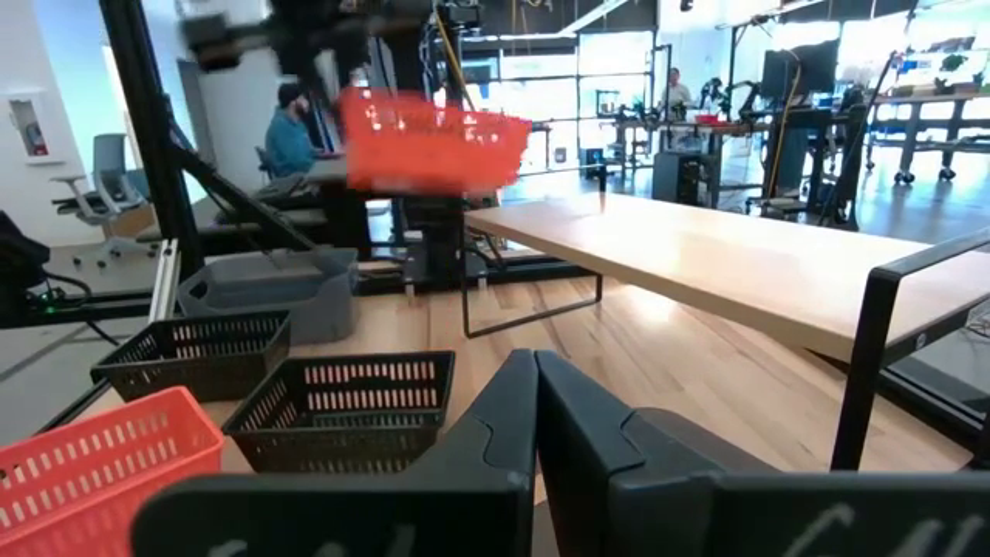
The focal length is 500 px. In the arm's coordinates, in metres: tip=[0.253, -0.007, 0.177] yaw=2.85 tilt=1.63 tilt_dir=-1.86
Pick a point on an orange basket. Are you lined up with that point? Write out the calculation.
Orange basket: at (81, 474)
Spot straight below the gripper: below the image
Offset right in the image ≈ -0.314 m
Offset up in the image ≈ 0.199 m
Image right, in the arm's axes = (cos(yaw), sin(yaw)) = (cos(2.85), sin(2.85)) = (-0.958, 0.287)
Image up, in the arm's axes = (-sin(yaw), cos(yaw)) = (-0.287, -0.958)
Move = offset right * image right + offset up * image up = -0.314 * (-0.958, 0.287) + 0.199 * (-0.287, -0.958) = (0.244, -0.281) m
Goal = tip + move = (0.253, -0.007) + (0.244, -0.281) = (0.497, -0.288) m
Distance to move = sqrt(0.244^2 + (-0.281)^2) = 0.372 m
Lined up (within 0.02 m)? 0.372 >= 0.02, so no
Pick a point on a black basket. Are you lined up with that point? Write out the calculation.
Black basket: at (342, 415)
Spot straight below the gripper: below the image
Offset right in the image ≈ -0.153 m
Offset up in the image ≈ 0.292 m
Image right, in the arm's axes = (cos(yaw), sin(yaw)) = (cos(2.85), sin(2.85)) = (-0.958, 0.287)
Image up, in the arm's axes = (-sin(yaw), cos(yaw)) = (-0.287, -0.958)
Move = offset right * image right + offset up * image up = -0.153 * (-0.958, 0.287) + 0.292 * (-0.287, -0.958) = (0.063, -0.324) m
Goal = tip + move = (0.253, -0.007) + (0.063, -0.324) = (0.316, -0.331) m
Distance to move = sqrt(0.063^2 + (-0.324)^2) = 0.330 m
Lined up (within 0.02 m)? 0.330 >= 0.02, so no
